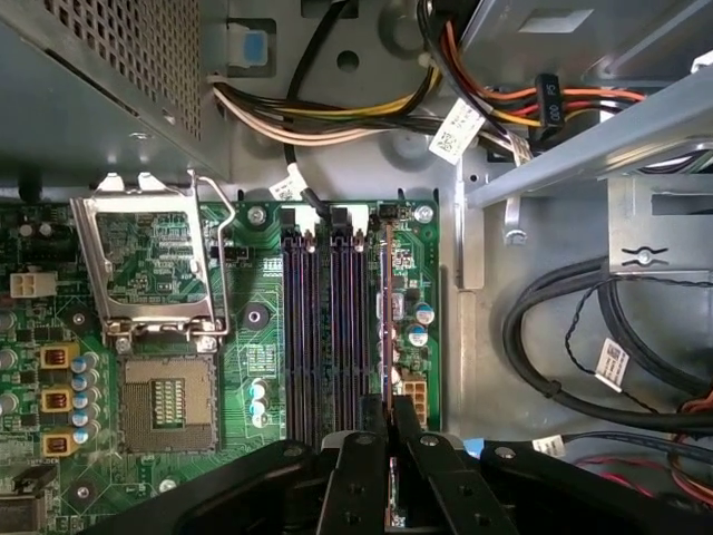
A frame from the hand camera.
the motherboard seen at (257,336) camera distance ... 19 centimeters
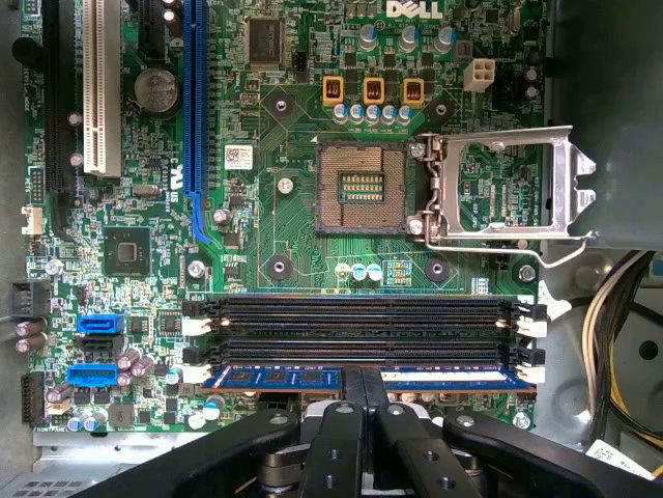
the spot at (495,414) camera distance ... 20 centimeters
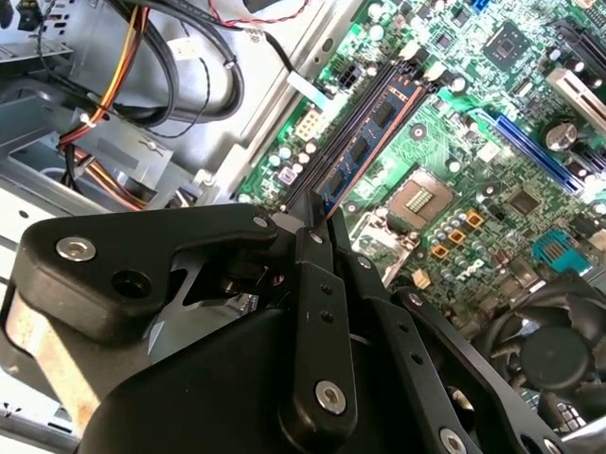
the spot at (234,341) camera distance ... 7 centimeters
